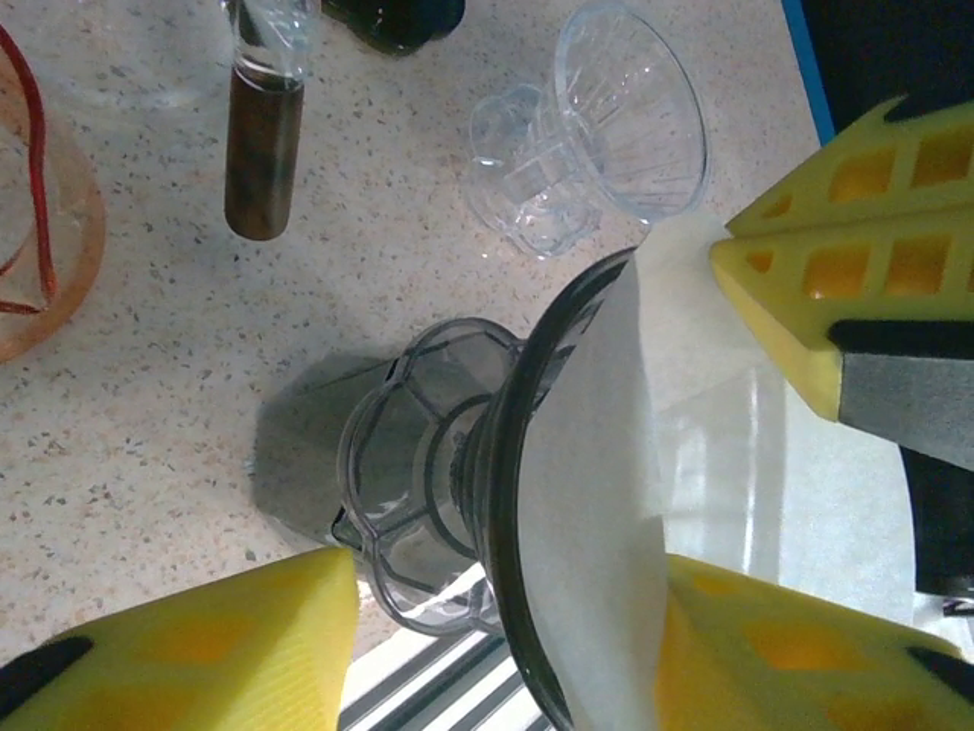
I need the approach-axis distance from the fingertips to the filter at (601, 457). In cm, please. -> 0.7
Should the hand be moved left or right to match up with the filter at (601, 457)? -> right
